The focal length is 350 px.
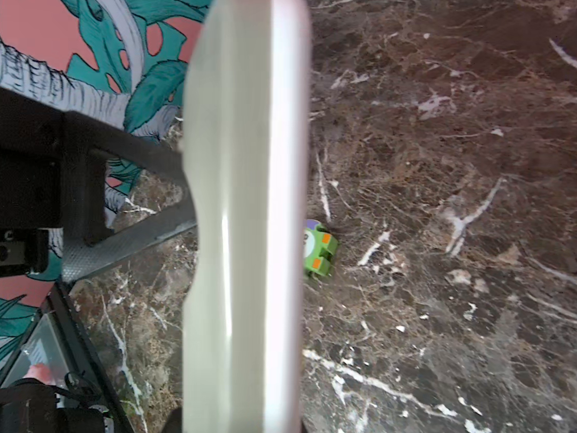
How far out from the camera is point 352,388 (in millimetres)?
305

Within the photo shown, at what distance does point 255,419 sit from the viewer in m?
0.05

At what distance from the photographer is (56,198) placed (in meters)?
0.13

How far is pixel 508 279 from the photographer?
11.34 inches

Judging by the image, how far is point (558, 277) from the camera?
10.87 inches

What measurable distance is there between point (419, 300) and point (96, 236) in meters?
0.26

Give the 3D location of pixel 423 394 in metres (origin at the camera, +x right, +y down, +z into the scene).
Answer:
(0.099, 0.127, 0.282)

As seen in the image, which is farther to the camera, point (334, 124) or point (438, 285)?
point (334, 124)

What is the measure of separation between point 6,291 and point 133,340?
307 millimetres

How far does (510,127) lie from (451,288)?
0.14 m

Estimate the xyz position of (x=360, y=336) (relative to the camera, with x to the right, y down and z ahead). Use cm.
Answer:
(6.0, 9.9, 31.8)

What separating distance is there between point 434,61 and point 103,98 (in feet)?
1.61

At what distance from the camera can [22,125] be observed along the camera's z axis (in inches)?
4.61

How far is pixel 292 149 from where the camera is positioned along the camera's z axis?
0.168 ft

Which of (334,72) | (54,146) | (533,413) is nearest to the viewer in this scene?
(54,146)

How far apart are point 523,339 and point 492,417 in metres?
0.06

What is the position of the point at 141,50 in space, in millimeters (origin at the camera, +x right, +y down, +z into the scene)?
(-258, -270, 575)

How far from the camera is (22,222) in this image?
0.12 meters

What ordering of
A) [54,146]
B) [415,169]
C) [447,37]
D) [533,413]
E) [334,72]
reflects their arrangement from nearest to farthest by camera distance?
[54,146], [533,413], [415,169], [447,37], [334,72]

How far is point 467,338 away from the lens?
28.4 centimetres

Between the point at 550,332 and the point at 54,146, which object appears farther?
the point at 550,332

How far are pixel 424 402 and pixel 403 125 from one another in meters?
0.24

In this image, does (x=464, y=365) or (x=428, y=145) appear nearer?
(x=464, y=365)
